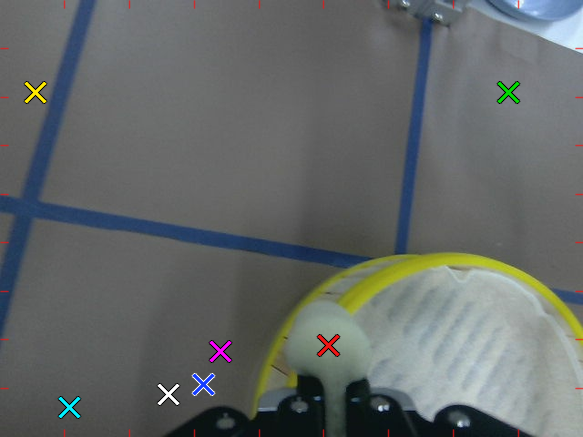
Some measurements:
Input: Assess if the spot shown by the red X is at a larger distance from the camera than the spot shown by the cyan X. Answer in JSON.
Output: {"result": false}
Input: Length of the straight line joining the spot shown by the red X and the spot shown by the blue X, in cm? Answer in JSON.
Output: {"result_cm": 15.1}
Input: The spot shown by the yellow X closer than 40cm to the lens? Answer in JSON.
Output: {"result": true}
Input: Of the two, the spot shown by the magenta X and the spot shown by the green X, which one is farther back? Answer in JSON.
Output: {"result": "spot shown by the green X"}
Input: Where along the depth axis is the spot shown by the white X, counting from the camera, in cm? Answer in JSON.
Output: {"result_cm": 24.9}
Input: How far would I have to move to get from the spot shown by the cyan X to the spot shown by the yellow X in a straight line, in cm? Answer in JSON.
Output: {"result_cm": 18.6}
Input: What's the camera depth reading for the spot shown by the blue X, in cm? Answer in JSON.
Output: {"result_cm": 25.5}
